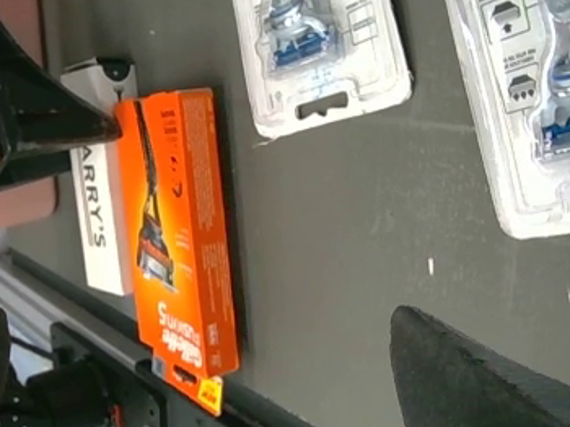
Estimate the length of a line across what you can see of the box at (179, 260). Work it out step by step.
Actual size ≈ 20.4 cm
Opposite edges: (162, 92), (193, 396)
Size in pixels = √((193 − 162)² + (396 − 92)²) = 306 px
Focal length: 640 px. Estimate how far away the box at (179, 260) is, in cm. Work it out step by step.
Depth = focal length × actual size / size in pixels = 640 × 20.4 / 306 = 42.7 cm
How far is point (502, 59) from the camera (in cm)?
24.9
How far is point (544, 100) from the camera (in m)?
0.229
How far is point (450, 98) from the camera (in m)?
0.272
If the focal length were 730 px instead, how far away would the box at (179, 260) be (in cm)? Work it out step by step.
Depth = focal length × actual size / size in pixels = 730 × 20.4 / 306 = 48.7 cm
